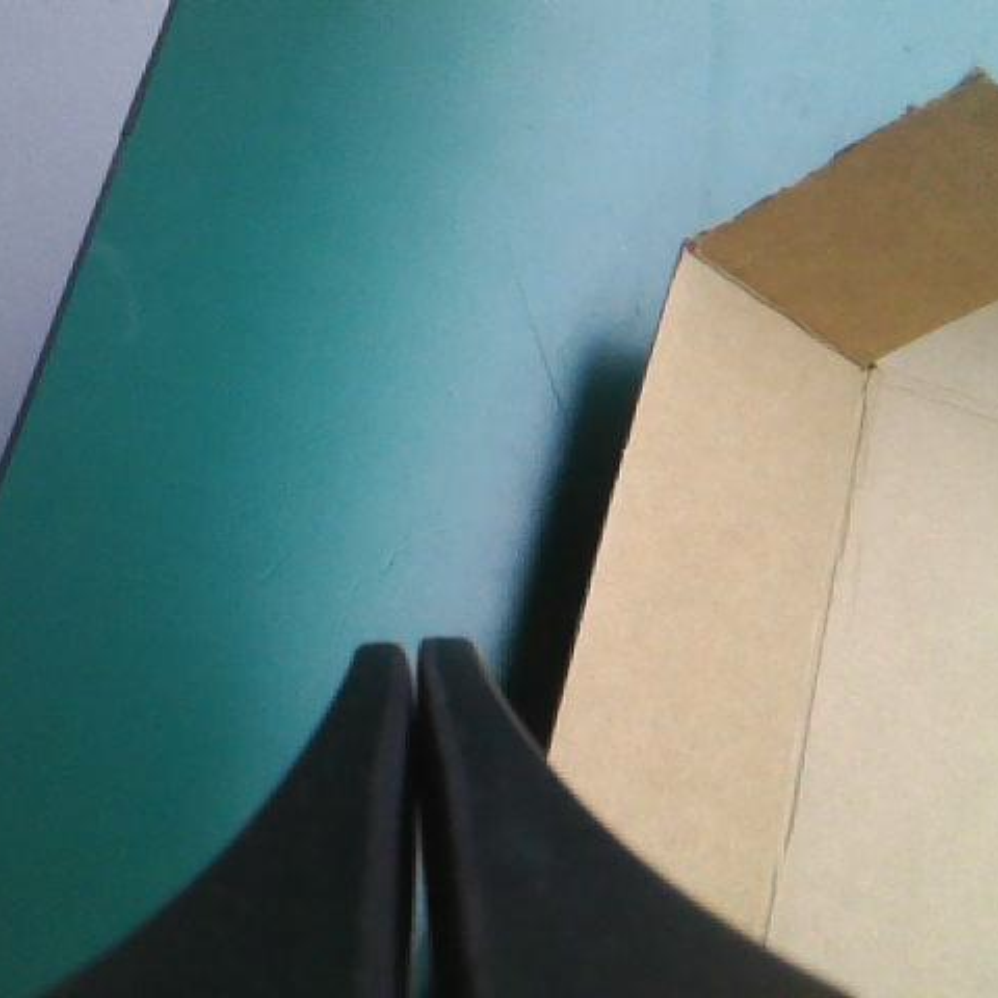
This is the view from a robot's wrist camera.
Ignoring sideways offset, the box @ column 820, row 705 is ahead of the fingertips along the gripper's pointing direction by 18.8 cm.
Relative to my fingers, the box is on my right.
